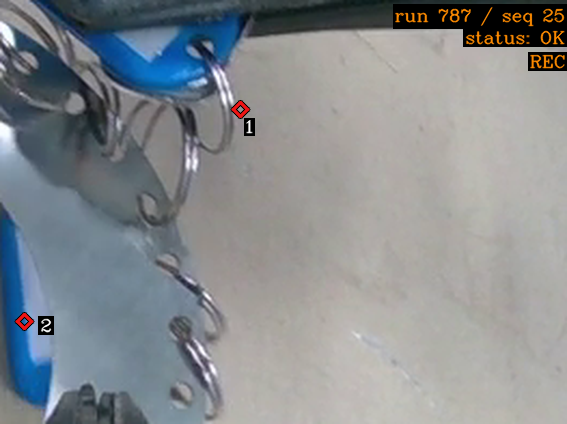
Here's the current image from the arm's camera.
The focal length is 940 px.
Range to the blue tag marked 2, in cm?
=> 18.6
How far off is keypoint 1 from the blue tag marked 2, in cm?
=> 10.7
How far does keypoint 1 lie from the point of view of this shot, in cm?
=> 27.0
